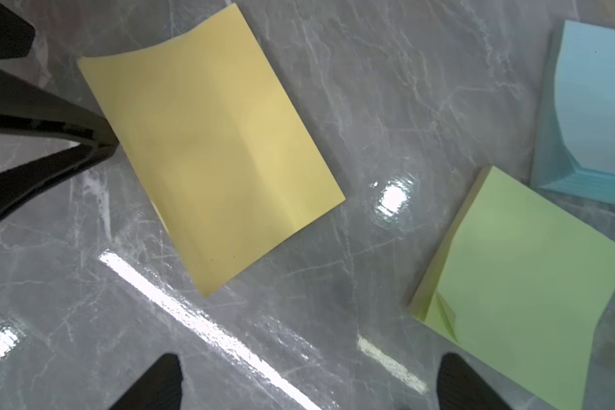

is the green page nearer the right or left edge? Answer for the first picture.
right
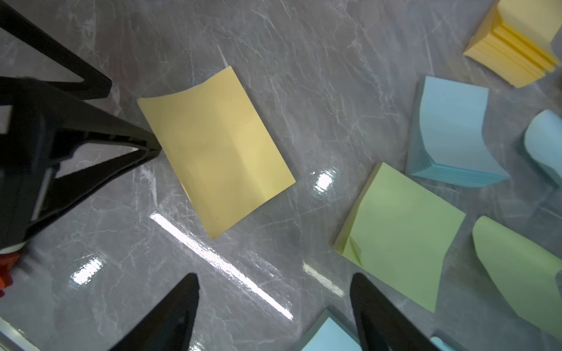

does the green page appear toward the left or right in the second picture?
right
